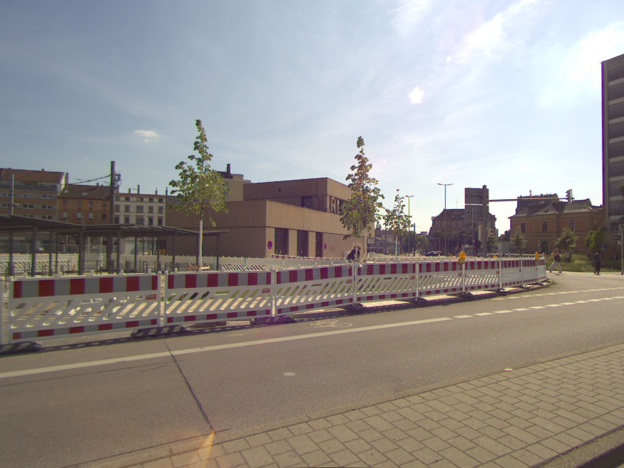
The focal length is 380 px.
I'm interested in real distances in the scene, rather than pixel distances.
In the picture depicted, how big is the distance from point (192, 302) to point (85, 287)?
4032 mm

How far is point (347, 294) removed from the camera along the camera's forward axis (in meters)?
9.30

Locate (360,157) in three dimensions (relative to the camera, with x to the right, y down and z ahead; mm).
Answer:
(2012, -3010, 15594)

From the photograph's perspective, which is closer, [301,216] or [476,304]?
[476,304]

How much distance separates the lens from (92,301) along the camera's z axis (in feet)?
33.2

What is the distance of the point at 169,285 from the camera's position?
284 inches

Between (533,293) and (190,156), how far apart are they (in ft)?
40.8

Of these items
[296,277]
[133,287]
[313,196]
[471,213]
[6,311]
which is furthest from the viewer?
[313,196]

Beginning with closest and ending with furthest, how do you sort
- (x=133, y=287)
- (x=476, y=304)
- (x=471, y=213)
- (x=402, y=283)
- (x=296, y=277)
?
1. (x=133, y=287)
2. (x=296, y=277)
3. (x=476, y=304)
4. (x=402, y=283)
5. (x=471, y=213)

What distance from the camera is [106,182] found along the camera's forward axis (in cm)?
2655

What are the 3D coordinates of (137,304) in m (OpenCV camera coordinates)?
(-4.51, 1.75, 10.23)

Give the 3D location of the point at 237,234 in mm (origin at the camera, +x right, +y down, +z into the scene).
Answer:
(-5026, 57, 26336)

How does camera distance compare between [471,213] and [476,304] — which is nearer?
[476,304]

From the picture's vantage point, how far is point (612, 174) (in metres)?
71.0

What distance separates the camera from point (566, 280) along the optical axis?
56.0 feet

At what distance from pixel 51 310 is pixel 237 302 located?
4.13 metres

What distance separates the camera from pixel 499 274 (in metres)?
12.9

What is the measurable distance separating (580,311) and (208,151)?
39.2 ft

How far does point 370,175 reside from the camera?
15.4 meters

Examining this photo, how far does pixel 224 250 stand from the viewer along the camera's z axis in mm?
26780

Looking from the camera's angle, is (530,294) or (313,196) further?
(313,196)

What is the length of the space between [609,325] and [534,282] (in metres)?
9.05

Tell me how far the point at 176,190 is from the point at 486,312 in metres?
10.6
